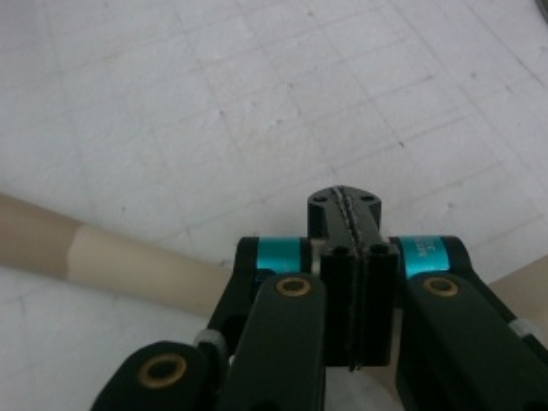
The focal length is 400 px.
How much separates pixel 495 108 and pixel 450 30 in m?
0.038

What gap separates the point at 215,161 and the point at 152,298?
0.149 ft

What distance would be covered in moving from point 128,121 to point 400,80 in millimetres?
94

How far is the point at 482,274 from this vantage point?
0.101m

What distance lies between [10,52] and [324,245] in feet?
0.501

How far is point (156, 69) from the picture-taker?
14.8 centimetres

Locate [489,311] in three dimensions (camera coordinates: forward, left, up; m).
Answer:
(0.057, -0.032, -0.016)

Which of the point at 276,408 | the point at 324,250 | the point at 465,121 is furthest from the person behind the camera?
the point at 465,121

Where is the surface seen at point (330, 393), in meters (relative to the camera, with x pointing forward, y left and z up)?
(0.095, -0.014, -0.045)

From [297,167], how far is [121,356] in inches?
2.81

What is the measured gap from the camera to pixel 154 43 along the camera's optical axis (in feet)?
0.507

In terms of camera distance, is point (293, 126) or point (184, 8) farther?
point (184, 8)

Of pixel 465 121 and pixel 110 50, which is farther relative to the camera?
pixel 110 50

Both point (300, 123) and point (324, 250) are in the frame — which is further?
point (300, 123)

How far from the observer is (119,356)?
0.105m

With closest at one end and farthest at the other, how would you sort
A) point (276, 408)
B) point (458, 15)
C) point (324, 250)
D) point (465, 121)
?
point (276, 408) < point (324, 250) < point (465, 121) < point (458, 15)

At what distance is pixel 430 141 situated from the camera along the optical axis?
0.125 meters

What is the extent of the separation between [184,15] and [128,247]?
0.099 m

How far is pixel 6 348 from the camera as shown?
108 mm

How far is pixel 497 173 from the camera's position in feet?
0.389

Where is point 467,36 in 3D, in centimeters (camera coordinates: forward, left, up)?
(14.4, -7.2, 6.3)

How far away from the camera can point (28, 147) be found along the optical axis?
0.137m

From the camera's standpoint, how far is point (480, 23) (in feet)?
0.481
